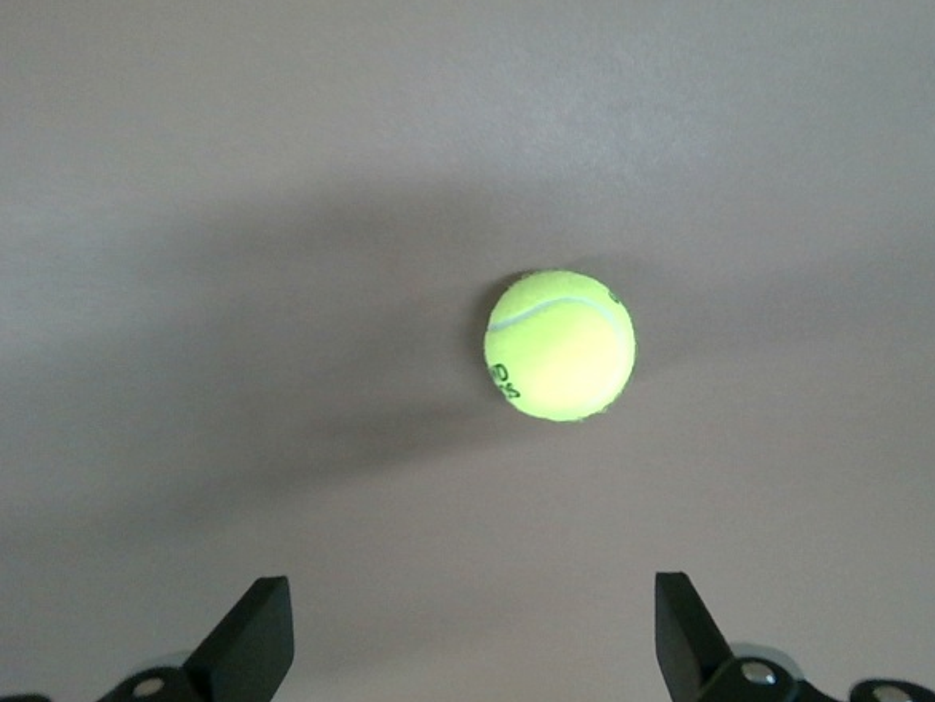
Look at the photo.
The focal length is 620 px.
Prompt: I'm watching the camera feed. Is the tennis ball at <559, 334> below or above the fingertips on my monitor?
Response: above

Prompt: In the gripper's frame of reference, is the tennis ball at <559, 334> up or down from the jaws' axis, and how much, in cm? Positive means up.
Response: 6

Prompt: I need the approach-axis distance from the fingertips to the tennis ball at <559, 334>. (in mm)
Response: 99

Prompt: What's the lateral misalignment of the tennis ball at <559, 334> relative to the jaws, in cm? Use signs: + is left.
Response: -3

